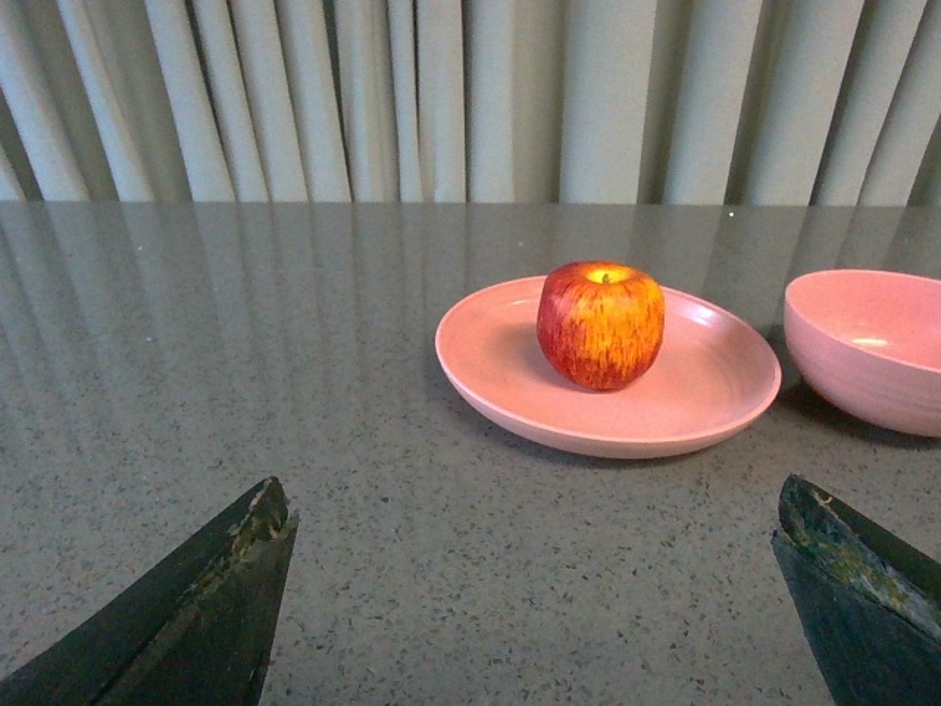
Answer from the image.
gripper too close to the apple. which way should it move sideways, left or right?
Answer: left
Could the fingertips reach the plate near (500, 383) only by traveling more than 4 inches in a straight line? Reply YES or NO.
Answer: YES
